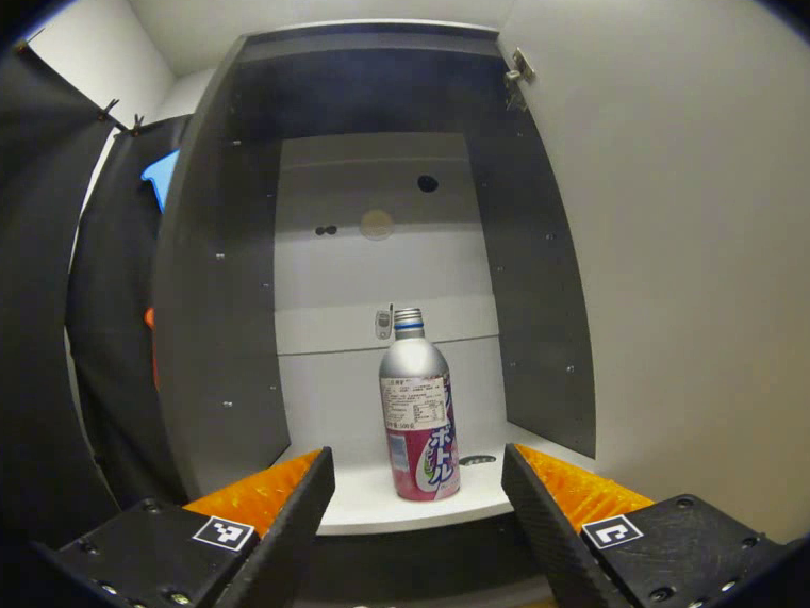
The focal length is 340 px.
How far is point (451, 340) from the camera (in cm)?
51.2
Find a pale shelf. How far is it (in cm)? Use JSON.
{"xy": [376, 507], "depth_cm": 24.5}
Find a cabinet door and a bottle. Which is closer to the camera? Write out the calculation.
Cabinet door: at (706, 267), depth ≈ 14.6 cm
Bottle: at (417, 411), depth ≈ 25.5 cm
Compare the depths: 14.6 < 25.5
Closer to the camera: cabinet door
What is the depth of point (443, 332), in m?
0.510
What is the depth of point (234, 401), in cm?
28.5
